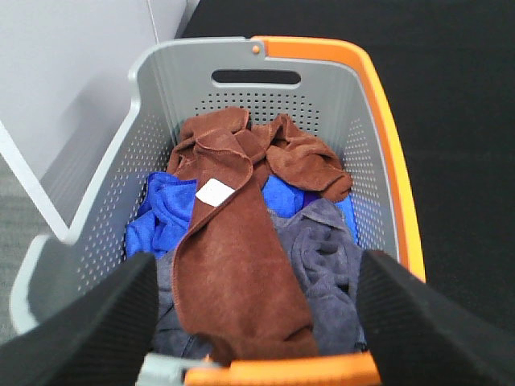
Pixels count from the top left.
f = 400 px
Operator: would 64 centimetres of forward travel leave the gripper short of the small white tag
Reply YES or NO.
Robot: NO.
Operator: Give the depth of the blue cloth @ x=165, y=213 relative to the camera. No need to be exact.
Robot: 43 centimetres.
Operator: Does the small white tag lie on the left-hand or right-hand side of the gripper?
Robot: Left.
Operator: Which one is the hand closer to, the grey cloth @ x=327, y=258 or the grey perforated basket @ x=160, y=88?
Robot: The grey cloth.
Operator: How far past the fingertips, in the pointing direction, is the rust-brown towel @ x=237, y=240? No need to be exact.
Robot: 22 centimetres.
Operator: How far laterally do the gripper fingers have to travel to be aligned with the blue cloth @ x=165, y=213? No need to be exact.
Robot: Left 9 centimetres.
